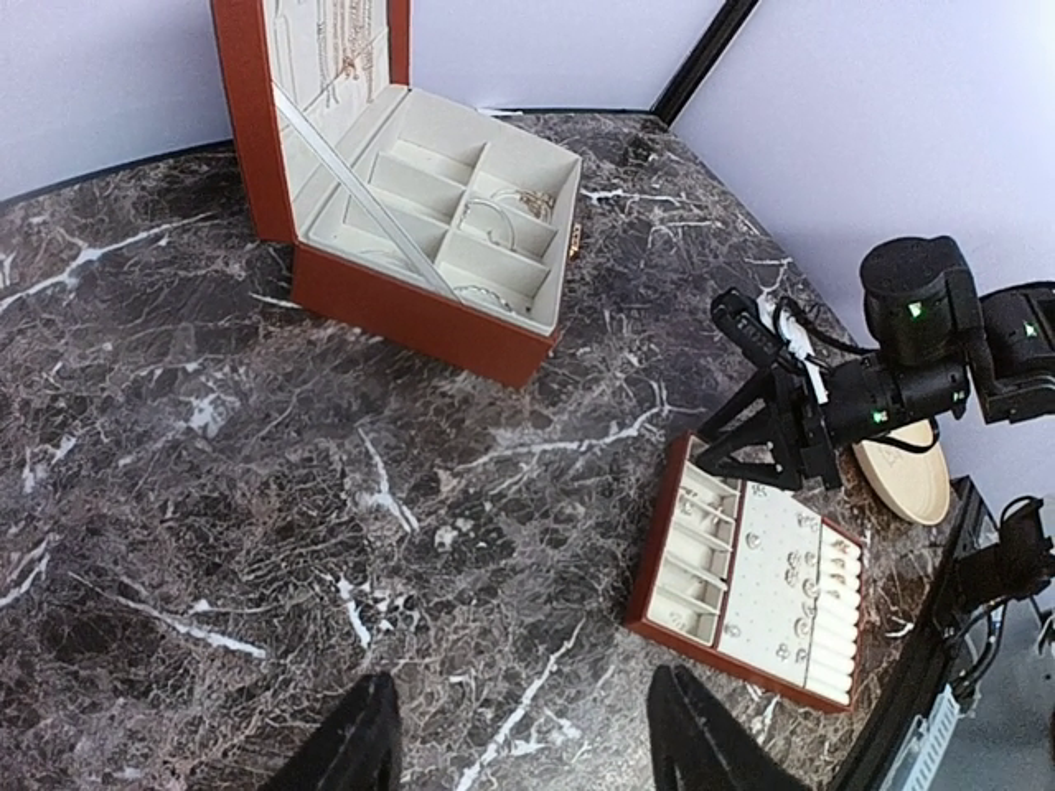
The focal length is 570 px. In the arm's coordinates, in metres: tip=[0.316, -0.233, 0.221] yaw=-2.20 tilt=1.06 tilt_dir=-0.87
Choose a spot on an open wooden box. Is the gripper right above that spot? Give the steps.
Open wooden box: at (414, 318)
Where the gripper would land: (363, 714)
Error right in the picture ≈ 0.000 m
Error up in the picture ≈ 0.233 m
Picture right, in the arm's axes = (cos(yaw), sin(yaw)) = (cos(-2.20), sin(-2.20)) = (-0.589, -0.808)
Picture up, in the arm's axes = (-sin(yaw), cos(yaw)) = (0.808, -0.589)
Move = error right × picture right + error up × picture up = 0.000 × (-0.589, -0.808) + 0.233 × (0.808, -0.589) = (0.188, -0.137) m
Goal = tip + move = (0.316, -0.233) + (0.188, -0.137) = (0.504, -0.370) m
Distance to move = √(0.188² + (-0.137)²) = 0.233 m
Lined up (within 0.02 m)? 0.233 ≥ 0.02, so no
